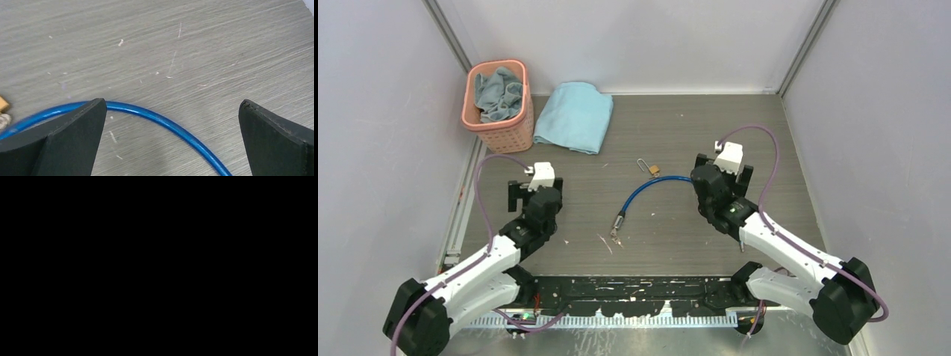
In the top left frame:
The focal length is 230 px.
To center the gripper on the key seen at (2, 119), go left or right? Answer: left
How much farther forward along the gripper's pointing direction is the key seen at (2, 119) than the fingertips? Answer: 56 mm
